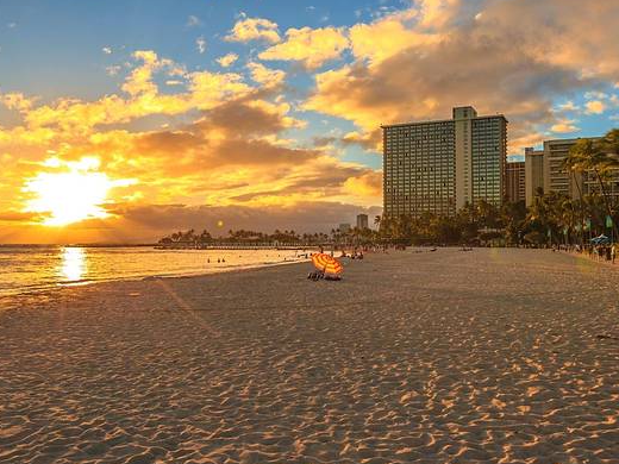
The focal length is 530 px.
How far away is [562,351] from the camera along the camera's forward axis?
929cm

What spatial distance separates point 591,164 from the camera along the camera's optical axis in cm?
6112

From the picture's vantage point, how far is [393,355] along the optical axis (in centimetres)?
922

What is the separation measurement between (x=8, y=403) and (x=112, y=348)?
3.60 meters

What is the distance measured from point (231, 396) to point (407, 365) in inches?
117

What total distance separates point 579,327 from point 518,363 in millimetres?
4173

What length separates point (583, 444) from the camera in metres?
5.05

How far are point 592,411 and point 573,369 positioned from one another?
6.85ft

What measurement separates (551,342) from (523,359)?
1851 millimetres

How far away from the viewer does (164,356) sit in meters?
9.45

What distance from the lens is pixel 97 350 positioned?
1013 cm

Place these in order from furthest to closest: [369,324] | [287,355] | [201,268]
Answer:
[201,268]
[369,324]
[287,355]

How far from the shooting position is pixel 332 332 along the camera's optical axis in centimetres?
1164

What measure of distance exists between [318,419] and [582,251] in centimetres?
7333

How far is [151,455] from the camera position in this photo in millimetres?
4968

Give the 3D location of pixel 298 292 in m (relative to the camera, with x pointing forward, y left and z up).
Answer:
(21.18, 0.45, -2.39)

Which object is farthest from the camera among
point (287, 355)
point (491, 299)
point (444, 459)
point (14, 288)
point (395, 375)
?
point (14, 288)

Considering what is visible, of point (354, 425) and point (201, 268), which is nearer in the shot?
point (354, 425)

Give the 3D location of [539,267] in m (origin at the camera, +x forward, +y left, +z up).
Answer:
(36.65, -15.87, -2.43)

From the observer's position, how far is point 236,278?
29649mm

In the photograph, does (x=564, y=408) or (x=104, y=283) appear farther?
(x=104, y=283)

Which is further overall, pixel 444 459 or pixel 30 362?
pixel 30 362

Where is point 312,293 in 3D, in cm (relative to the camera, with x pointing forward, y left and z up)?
(2063, -12, -238)
